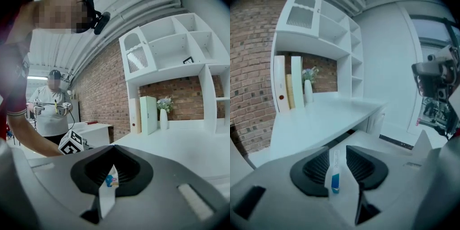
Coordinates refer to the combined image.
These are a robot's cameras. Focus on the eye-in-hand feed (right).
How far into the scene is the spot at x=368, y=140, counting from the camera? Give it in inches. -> That's 12.2 in.
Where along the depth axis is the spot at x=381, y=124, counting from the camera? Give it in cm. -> The spot at x=381, y=124 sits about 76.6 cm away.
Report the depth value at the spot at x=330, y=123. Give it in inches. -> Roughly 8.5 in from the viewpoint.
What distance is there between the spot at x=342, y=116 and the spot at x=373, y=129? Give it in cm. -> approx 31.3 cm
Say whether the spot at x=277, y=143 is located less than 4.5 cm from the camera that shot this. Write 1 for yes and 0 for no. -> 0
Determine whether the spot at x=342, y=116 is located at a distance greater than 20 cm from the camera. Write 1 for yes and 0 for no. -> 1
